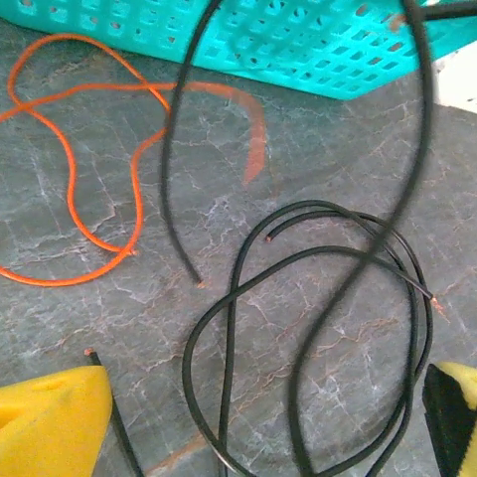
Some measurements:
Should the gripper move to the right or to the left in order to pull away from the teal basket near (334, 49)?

Left

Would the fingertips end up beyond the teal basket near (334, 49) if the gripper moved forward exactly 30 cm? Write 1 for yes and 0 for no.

1

